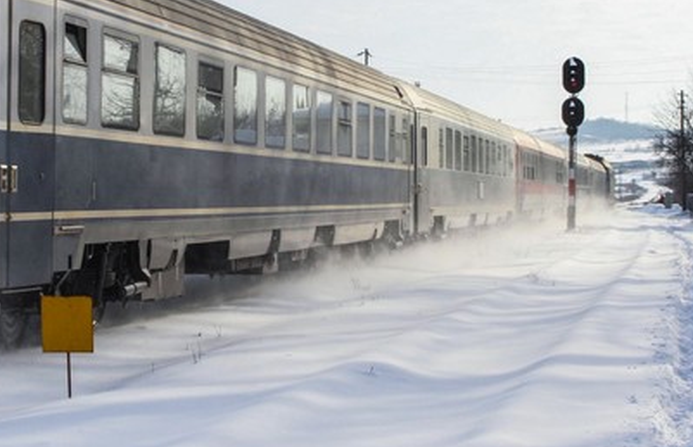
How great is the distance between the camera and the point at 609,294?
602 inches

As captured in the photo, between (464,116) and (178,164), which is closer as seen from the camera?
(178,164)

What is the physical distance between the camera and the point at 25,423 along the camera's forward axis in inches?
270

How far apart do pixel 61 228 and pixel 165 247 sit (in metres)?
2.21

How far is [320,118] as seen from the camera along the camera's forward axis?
16.2 metres

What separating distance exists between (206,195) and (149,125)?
1.62 m

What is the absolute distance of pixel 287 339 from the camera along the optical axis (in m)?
10.8

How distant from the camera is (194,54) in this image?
462 inches

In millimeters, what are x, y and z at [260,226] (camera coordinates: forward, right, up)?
(13857, -1001, -39)

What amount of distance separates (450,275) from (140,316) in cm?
701

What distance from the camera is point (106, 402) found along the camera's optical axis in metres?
7.48

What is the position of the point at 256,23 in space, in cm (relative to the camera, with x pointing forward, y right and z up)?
(1491, -113, 252)

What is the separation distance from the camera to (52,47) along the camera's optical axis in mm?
9002

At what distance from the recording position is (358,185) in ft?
59.7

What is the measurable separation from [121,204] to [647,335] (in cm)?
494

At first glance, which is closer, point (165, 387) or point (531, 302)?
point (165, 387)

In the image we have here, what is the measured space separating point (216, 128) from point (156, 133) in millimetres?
1544

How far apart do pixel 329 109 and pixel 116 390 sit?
9142mm

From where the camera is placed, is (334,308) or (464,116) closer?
(334,308)

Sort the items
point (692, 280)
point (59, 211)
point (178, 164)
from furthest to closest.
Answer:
point (692, 280) → point (178, 164) → point (59, 211)

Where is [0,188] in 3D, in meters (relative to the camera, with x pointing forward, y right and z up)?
(8.44, -2.47, 0.24)

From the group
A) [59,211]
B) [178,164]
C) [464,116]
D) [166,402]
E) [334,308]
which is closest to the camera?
[166,402]

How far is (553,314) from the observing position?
1306 centimetres
